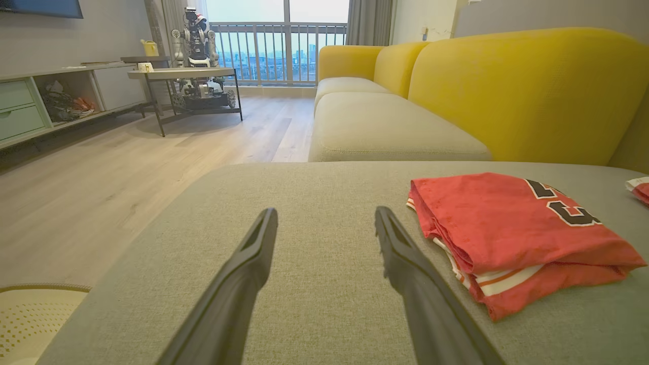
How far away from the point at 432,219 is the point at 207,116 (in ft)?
8.781

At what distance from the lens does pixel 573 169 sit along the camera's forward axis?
504 millimetres

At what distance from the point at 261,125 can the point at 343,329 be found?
7.272 ft

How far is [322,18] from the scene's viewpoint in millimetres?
3479

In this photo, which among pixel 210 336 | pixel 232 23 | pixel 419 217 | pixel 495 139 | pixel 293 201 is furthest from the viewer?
pixel 232 23

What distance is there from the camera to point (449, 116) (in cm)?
107.2

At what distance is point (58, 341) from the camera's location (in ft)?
0.684

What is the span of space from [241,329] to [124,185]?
4.872 ft

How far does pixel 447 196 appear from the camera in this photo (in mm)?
313

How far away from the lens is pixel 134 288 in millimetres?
250

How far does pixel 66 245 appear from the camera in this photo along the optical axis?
2.667ft

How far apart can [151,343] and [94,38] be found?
3173mm

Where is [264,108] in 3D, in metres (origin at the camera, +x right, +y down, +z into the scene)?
(-0.718, -1.016, 2.942)

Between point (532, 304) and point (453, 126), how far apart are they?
819mm

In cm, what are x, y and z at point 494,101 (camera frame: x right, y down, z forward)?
(55.1, -29.9, 78.8)

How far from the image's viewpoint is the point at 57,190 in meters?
1.141

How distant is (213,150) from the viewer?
1635 millimetres

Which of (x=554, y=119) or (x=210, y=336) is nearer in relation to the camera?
(x=210, y=336)

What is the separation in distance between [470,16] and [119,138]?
256.3 cm

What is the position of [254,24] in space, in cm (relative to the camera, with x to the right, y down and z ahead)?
(-101.4, -243.3, 349.7)

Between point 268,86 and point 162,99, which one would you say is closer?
point 162,99

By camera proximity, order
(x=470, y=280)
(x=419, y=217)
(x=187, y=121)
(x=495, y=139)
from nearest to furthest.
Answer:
(x=470, y=280) → (x=419, y=217) → (x=495, y=139) → (x=187, y=121)

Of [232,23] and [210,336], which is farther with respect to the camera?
[232,23]
